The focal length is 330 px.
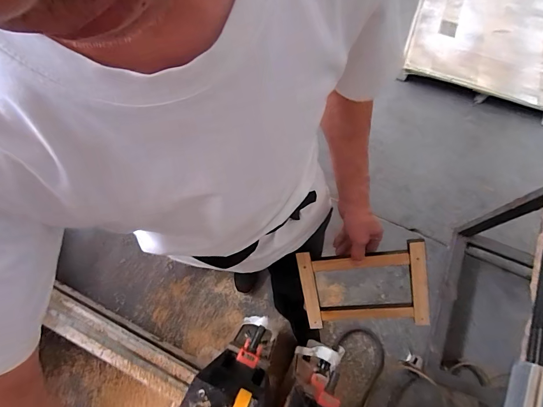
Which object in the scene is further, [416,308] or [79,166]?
[416,308]

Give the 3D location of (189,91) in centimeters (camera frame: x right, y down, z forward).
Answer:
(-4.9, -6.7, 19.4)

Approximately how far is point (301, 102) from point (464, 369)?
5.372ft

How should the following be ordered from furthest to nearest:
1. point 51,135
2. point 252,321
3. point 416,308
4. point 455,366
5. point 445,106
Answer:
point 445,106, point 455,366, point 252,321, point 416,308, point 51,135

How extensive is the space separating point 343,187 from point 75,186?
43.6 cm

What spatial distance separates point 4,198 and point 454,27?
2.609 metres

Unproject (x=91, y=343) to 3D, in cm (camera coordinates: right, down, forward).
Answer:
(-60.6, 47.2, 109.3)

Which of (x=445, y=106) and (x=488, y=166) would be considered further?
(x=445, y=106)

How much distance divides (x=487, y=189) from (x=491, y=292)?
52.3 centimetres

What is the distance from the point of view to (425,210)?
165.0 centimetres

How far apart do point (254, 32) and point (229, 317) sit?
1380mm

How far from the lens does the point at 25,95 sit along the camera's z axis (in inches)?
6.83

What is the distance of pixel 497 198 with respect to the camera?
163.7 centimetres

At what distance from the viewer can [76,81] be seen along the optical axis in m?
0.172

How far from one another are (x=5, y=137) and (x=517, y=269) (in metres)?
1.859

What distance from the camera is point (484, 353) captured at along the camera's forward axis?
4.675ft

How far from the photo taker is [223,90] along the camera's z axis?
204mm

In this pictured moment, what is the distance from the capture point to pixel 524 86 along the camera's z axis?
202.9 cm

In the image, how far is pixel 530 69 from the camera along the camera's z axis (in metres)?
2.069

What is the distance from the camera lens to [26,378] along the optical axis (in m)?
0.294

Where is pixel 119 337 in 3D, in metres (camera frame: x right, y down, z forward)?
(-0.519, 0.456, 1.108)

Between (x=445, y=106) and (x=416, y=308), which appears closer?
(x=416, y=308)

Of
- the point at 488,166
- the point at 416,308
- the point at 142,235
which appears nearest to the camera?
the point at 142,235
